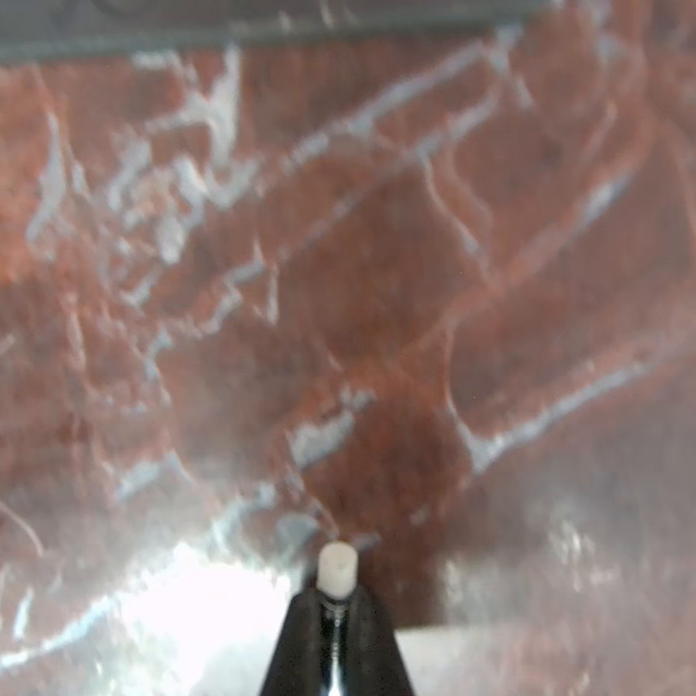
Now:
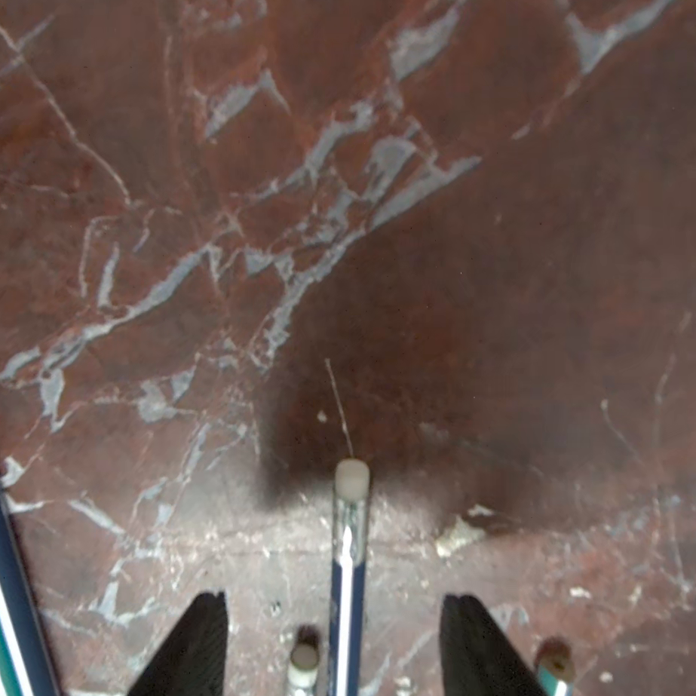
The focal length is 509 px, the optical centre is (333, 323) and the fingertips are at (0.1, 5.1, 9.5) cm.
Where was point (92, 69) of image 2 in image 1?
[3, 438]
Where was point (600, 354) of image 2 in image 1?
out of view
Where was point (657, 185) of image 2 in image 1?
[549, 568]
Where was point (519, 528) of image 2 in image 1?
out of view
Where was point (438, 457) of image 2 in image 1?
out of view
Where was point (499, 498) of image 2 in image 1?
out of view
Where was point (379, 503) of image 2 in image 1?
out of view
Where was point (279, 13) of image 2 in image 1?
[182, 403]
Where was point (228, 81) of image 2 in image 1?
[135, 456]
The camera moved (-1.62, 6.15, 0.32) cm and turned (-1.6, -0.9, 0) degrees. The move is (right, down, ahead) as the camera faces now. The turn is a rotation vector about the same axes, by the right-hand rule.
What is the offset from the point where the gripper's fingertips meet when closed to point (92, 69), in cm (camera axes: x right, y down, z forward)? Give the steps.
In image 1: (3, 438)
Lens distortion: small
With the camera's turn undone = (3, 438) rotated by (1.6, 0.9, 0) degrees = (16, 422)
Shift in y = 422 − 69 = 353 px
Pixels from centre = 422 − 323 = 99 px
Depth = (focal length × move down − pixels from centre × move ahead) / shift = (509 × 6.15 − 99 × 0.32) / 353 = (3130.35 − 31.68) / 353 = 3098.67 / 353 = 8.8 cm
Right of the camera ≈ -4.2 cm
Down from the camera ≈ -4.1 cm
Offset = (right, down, depth) − fingertips = (-4.2, -4.1, 8.8) − (0.1, 5.1, 9.5) = (-4.3, -9.2, -0.7) cm
Between the fingers? no
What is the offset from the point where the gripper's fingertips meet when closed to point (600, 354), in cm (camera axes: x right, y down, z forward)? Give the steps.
In image 1: out of view, so can't triangulate
Depth by eye ≈ 9.8 cm
Right of the camera = (x − centre x) × depth / focal length = (600 − 333) × 9.8 / 509 = 5.1 cm
Down from the camera = (y − centre y) × depth / focal length = (354 − 323) × 9.8 / 509 = 0.6 cm
Offset = (right, down, depth) − fingertips = (5.1, 0.6, 9.8) − (0.1, 5.1, 9.5) = (5.0, -4.5, 0.3) cm
Between the fingers? no
